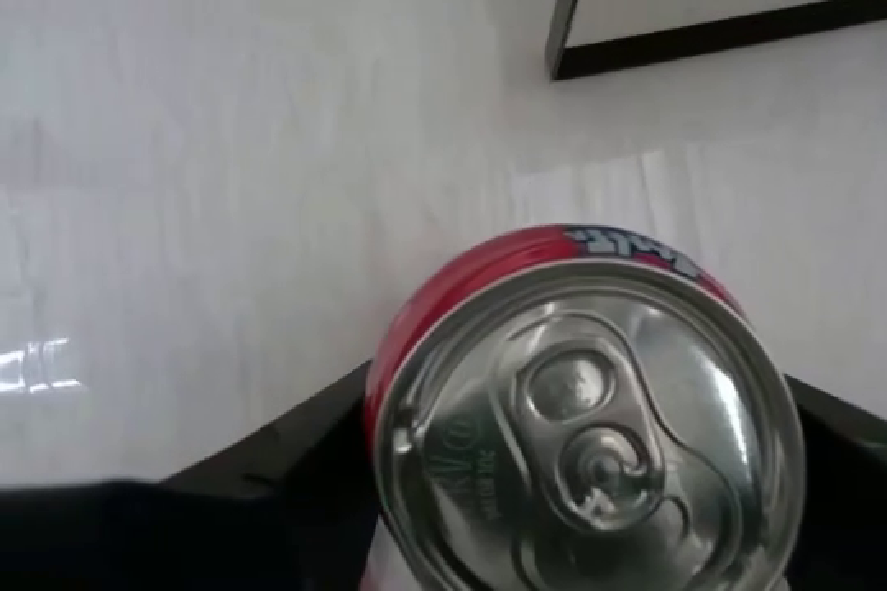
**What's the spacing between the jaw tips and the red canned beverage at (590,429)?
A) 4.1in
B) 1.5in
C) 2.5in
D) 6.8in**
B

